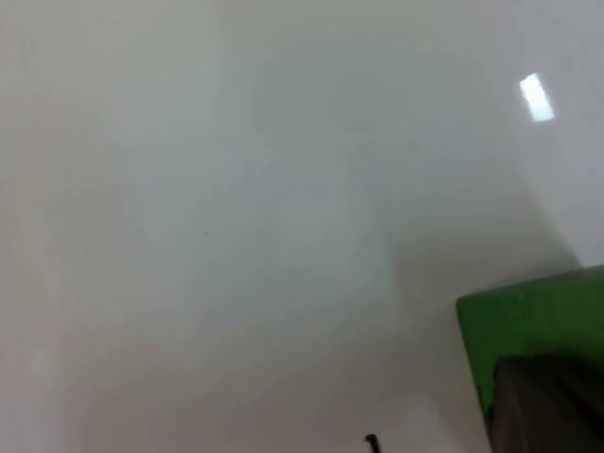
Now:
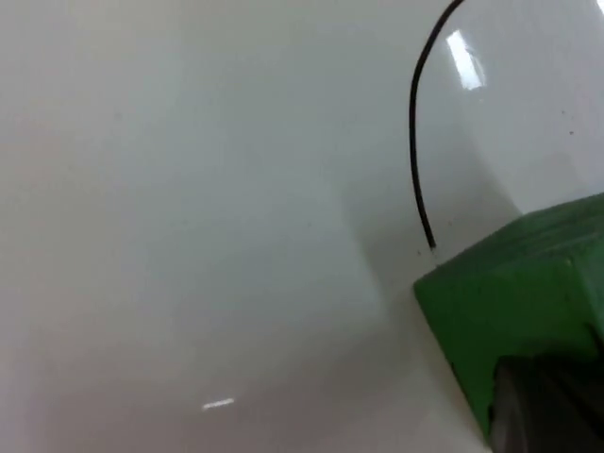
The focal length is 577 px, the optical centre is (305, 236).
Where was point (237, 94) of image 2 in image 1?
[506, 147]
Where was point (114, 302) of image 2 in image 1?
[427, 316]
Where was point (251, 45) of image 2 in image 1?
[516, 106]
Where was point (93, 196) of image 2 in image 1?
[411, 229]
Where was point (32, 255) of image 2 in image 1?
[373, 274]
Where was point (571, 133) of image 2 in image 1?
out of view
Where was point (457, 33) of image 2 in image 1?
out of view
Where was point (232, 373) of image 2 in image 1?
hidden
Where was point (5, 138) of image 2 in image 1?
[353, 180]
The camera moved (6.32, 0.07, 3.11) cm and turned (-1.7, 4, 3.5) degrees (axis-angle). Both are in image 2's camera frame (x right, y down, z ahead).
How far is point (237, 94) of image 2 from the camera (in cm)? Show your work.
Match in image 1: (506, 147)
Lens distortion: small
Corrected for the turn = (506, 147) rotated by (1.7, -4, -3.5) degrees = (457, 121)
Parallax in x = 457 − 237 = 220 px
Pixels from centre = 457 − 305 = 152 px
Depth = (focal length × move right − pixels from centre × move ahead) ÷ parallax = (577 × 6.32 − 152 × 3.11) ÷ 220 = (3646.64 − 472.72) ÷ 220 = 3173.92 ÷ 220 = 14.4 cm
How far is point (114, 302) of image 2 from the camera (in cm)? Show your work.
Match in image 1: (427, 316)
Lens distortion: small
Corrected for the turn = (427, 316) rotated by (1.7, -4, -3.5) degrees = (389, 291)
Parallax in x = 389 − 114 = 275 px
Pixels from centre = 389 − 305 = 84 px
Depth = (focal length × move right − pixels from centre × move ahead) ÷ parallax = (577 × 6.32 − 84 × 3.11) ÷ 275 = (3646.64 − 261.24) ÷ 275 = 3385.4 ÷ 275 = 12.3 cm
